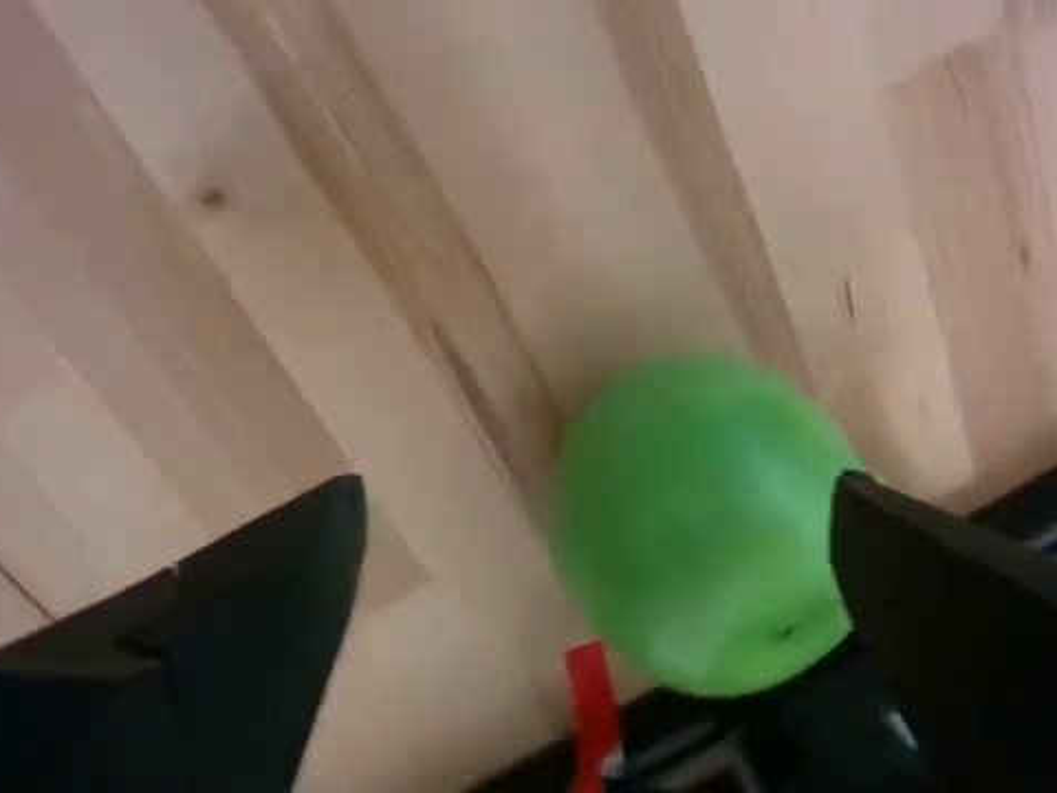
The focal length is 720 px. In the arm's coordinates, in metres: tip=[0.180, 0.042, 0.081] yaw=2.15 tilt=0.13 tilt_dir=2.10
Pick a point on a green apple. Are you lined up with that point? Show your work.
Green apple: pixel (648, 461)
Spot straight below the gripper: (538, 344)
Gap right in the picture ≈ 0.021 m
Gap up in the picture ≈ -0.017 m
Picture right, in the arm's axes = (cos(yaw), sin(yaw)) = (cos(2.15), sin(2.15)) = (-0.547, 0.837)
Picture up, in the arm's axes = (-sin(yaw), cos(yaw)) = (-0.837, -0.547)
Move = gap right × picture right + gap up × picture up = 0.021 × (-0.547, 0.837) + (-0.017) × (-0.837, -0.547) = (0.003, 0.027) m
Target = tip + move = (0.180, 0.042) + (0.003, 0.027) = (0.183, 0.069) m
Length of the move = √(0.003² + 0.027²) = 0.027 m
Lined up (within 0.02 m)? 0.027 ≥ 0.02, so no
